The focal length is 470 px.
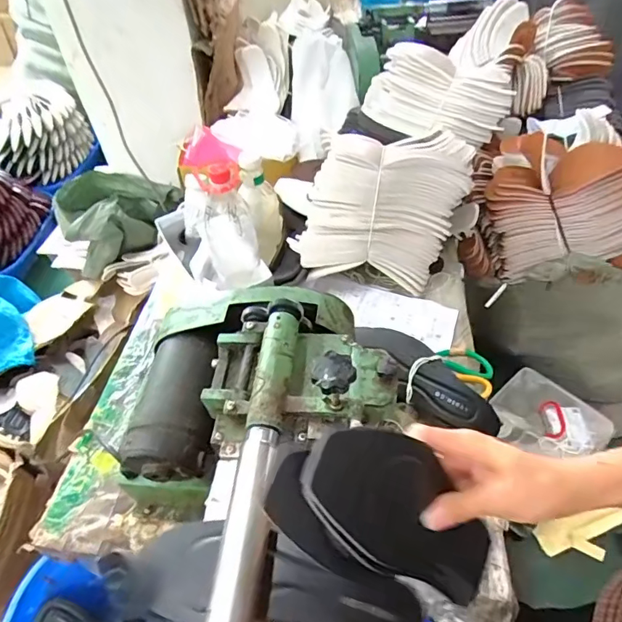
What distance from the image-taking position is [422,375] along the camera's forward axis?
0.67 m

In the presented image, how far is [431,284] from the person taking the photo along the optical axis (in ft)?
2.98

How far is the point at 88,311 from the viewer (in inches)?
55.38

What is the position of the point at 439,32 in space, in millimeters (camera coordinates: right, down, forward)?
(329, -710, 1204)

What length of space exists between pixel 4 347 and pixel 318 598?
115.4 centimetres

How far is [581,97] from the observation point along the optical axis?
1008mm

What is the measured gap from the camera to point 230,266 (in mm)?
820

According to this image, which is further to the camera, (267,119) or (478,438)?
(267,119)

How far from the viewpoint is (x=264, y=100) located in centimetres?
119.9

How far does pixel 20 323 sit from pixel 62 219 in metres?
0.31

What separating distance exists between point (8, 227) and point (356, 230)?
1.55 metres

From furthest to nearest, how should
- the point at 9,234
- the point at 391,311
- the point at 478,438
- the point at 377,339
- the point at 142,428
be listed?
the point at 9,234
the point at 391,311
the point at 377,339
the point at 142,428
the point at 478,438

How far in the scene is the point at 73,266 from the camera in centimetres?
148.8

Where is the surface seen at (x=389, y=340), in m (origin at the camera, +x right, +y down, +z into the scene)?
(0.120, 0.045, 0.716)

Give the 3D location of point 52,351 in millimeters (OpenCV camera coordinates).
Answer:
(-730, 113, 1332)

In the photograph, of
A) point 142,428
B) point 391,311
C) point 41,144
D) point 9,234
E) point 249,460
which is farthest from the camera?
point 41,144

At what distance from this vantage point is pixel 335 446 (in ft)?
0.92

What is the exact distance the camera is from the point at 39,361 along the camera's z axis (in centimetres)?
127.1

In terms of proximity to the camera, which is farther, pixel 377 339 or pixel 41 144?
pixel 41 144

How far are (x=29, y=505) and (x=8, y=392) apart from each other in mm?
372

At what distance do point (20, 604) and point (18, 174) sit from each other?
6.065ft

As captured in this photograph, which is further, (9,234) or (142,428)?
(9,234)

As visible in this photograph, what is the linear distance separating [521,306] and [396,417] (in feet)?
1.81
